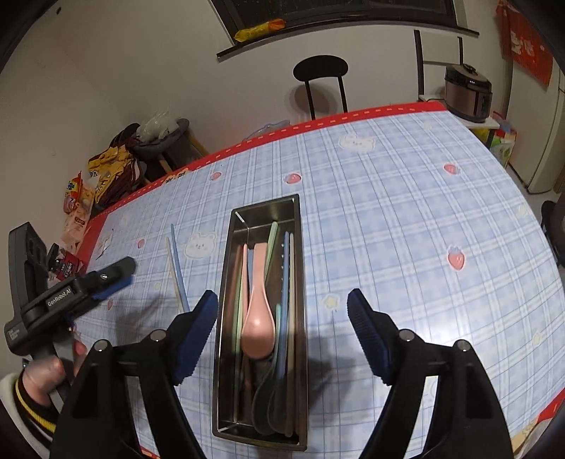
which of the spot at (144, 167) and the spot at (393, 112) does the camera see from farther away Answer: The spot at (144, 167).
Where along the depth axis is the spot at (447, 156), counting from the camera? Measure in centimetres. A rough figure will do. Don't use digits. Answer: Twenty-seven centimetres.
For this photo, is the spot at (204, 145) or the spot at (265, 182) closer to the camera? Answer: The spot at (265, 182).
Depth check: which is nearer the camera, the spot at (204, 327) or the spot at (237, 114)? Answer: The spot at (204, 327).
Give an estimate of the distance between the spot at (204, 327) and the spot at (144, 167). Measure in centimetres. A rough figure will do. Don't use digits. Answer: One hundred four centimetres.
